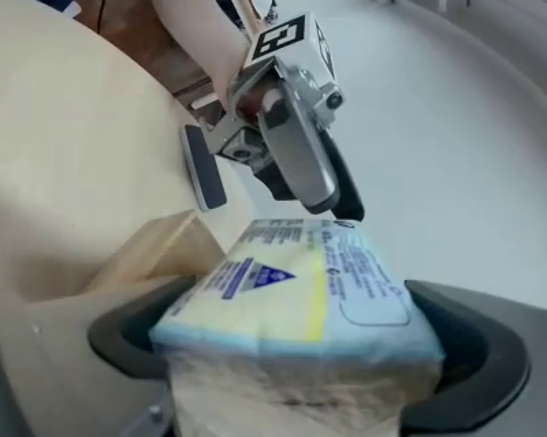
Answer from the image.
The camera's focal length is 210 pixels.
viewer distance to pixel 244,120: 171 mm
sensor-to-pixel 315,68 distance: 149 mm
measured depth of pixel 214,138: 202 mm
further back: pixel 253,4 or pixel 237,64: pixel 253,4
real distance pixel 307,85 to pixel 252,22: 1572 mm
